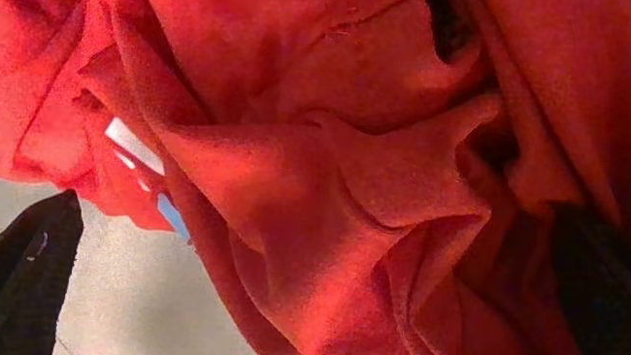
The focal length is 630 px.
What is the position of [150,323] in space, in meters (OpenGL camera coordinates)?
(-0.196, -0.173, -0.734)

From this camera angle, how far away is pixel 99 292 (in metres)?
0.722

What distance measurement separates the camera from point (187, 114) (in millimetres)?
155

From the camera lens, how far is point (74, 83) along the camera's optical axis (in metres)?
0.179

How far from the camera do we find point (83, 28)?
0.174 meters

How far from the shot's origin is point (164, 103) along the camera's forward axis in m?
0.155

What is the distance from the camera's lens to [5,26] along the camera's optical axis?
0.545 ft

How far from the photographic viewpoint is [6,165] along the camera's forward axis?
189mm

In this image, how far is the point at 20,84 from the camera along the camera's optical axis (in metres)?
0.177
